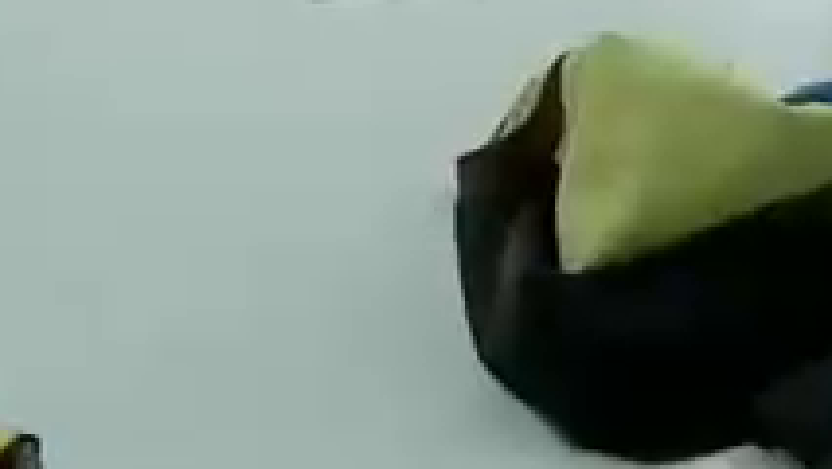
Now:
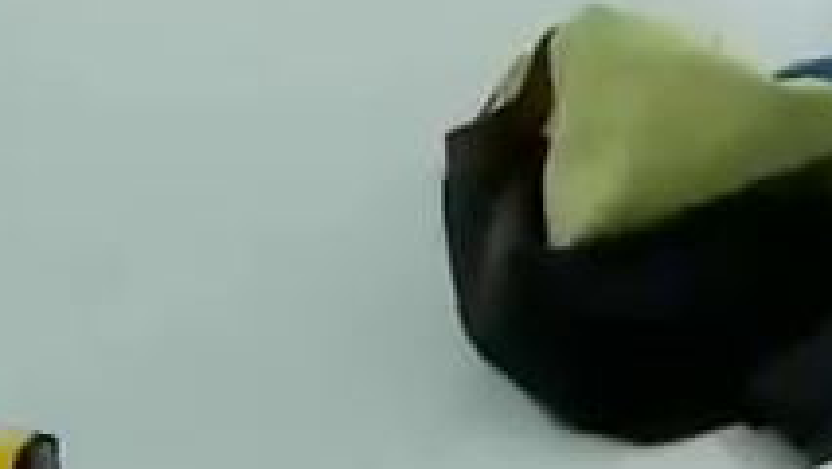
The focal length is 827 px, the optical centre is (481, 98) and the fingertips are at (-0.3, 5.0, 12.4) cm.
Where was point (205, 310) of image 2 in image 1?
[213, 327]
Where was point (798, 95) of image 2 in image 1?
[806, 120]
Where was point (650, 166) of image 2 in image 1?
[660, 191]
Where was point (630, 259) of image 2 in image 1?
[641, 283]
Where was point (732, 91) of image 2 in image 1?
[741, 116]
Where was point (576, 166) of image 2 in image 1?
[587, 191]
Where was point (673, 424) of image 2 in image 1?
[683, 444]
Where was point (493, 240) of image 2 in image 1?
[505, 263]
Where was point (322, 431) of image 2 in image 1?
[332, 447]
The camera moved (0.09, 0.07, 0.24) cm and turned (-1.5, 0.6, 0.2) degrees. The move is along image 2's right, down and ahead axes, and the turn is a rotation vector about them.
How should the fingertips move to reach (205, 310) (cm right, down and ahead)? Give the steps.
In image 1: (213, 327)
Lens distortion: too large to triangulate
Depth by eye ≈ 25.5 cm
Right of the camera ≈ -9.1 cm
Down from the camera ≈ 7.0 cm
Offset = (right, down, depth) - fingertips = (-9.1, 7.0, 25.5) - (-0.3, 5.0, 12.4) = (-8.8, 2.0, 13.1) cm
Would the fingertips close on that exact spot? no
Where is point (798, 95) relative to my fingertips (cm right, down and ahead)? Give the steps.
In image 1: (806, 120)
Lens distortion: too large to triangulate
Depth by eye ≈ 22.6 cm
Right of the camera ≈ 9.1 cm
Down from the camera ≈ -0.1 cm
Offset = (right, down, depth) - fingertips = (9.1, -0.1, 22.6) - (-0.3, 5.0, 12.4) = (9.4, -5.1, 10.2) cm
Would the fingertips close on that exact spot? no
